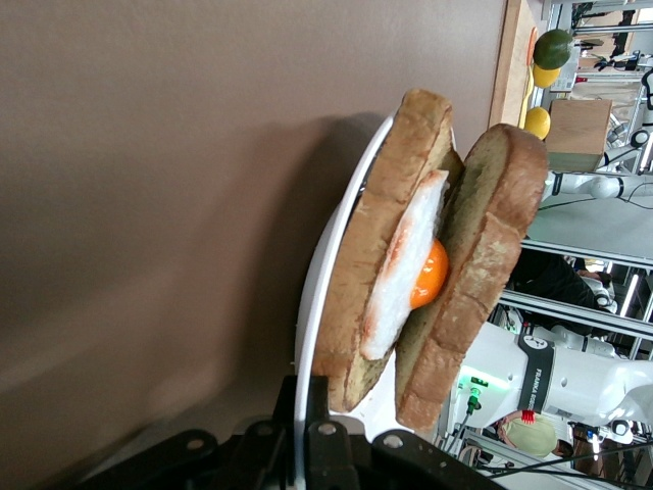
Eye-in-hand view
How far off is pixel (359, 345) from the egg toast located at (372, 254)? 3.6 centimeters.
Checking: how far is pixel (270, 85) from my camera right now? 13.5 centimeters.
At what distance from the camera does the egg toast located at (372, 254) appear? 13.6 centimeters.
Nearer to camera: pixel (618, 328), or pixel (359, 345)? Pixel (359, 345).
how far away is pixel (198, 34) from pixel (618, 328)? 146.8 centimeters.
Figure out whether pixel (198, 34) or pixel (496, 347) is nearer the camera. Pixel (198, 34).
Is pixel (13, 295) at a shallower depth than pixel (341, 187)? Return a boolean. True
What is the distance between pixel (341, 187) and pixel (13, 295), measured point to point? 14.0 centimeters.
